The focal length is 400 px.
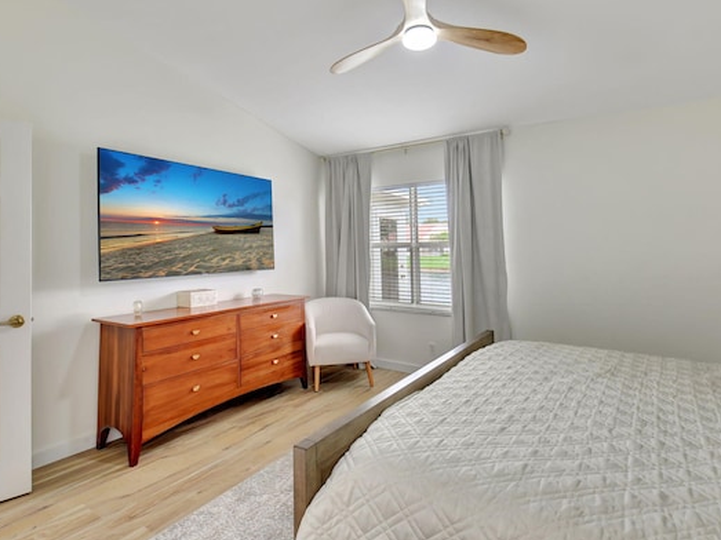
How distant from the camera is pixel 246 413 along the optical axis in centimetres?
320

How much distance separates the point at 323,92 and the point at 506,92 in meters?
1.42

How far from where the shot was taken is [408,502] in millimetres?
1037

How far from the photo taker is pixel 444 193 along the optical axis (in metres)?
3.94

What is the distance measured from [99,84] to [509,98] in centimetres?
291

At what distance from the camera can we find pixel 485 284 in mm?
3570

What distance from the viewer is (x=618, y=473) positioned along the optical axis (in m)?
1.07

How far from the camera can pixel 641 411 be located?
147 cm

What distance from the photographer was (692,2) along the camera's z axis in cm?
196

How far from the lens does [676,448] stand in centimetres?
120

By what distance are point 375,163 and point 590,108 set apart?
206cm

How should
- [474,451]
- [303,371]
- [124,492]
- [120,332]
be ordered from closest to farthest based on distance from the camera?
[474,451]
[124,492]
[120,332]
[303,371]

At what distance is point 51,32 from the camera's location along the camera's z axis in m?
2.58

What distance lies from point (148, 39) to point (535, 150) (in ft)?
10.1

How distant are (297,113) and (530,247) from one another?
240 cm

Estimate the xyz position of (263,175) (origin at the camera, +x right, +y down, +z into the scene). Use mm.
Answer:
(-931, -923, 3965)

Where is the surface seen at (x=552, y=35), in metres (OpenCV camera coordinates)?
(1.13, -1.38, 2.31)

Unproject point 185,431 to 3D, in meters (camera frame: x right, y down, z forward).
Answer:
(-1.23, 1.14, 2.90)

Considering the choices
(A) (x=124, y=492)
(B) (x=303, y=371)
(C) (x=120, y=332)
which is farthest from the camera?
(B) (x=303, y=371)

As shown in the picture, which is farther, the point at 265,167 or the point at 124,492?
the point at 265,167

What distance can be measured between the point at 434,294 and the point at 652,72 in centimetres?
242

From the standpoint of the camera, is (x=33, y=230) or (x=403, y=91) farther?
(x=403, y=91)

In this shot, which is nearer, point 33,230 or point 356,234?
point 33,230
